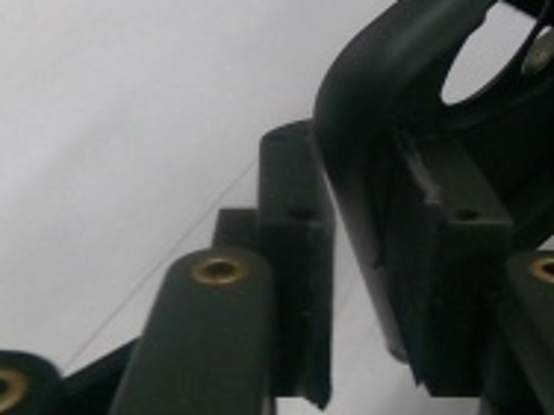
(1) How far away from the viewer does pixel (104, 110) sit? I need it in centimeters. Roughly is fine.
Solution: 32 cm.
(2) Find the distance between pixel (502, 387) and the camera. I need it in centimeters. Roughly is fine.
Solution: 8 cm.
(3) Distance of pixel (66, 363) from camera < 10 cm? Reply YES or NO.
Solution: NO.
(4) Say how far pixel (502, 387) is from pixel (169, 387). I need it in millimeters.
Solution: 44 mm.
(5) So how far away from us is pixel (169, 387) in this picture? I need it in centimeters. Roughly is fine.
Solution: 6 cm.
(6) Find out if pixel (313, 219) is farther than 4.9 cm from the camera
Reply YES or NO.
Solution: YES.
